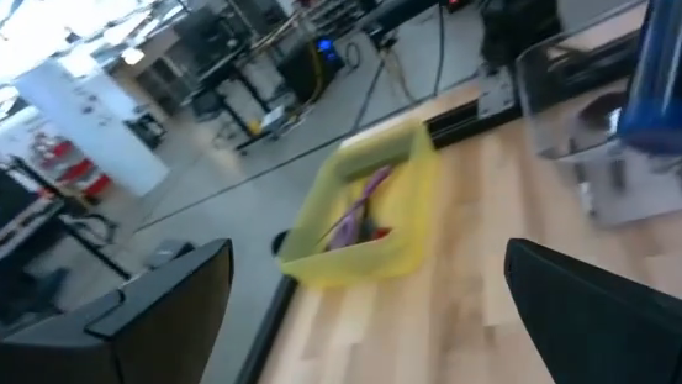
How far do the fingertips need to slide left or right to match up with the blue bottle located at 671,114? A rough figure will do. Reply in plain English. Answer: From here, 0.12 m to the right.
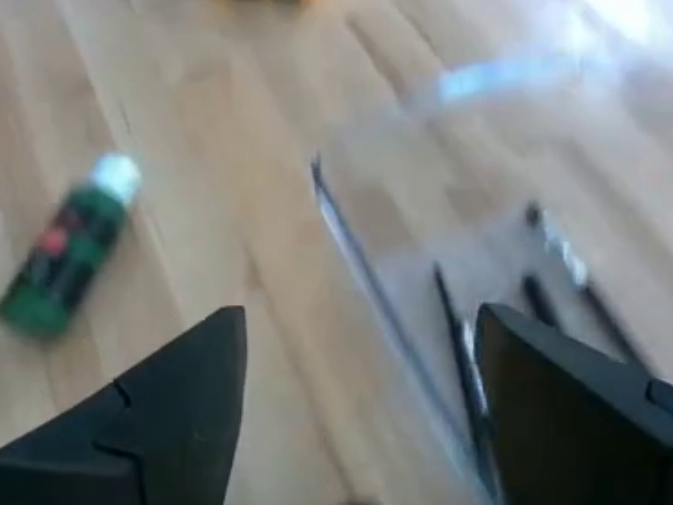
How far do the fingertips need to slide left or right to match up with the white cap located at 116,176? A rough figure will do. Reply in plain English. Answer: From here, 0.12 m to the left.
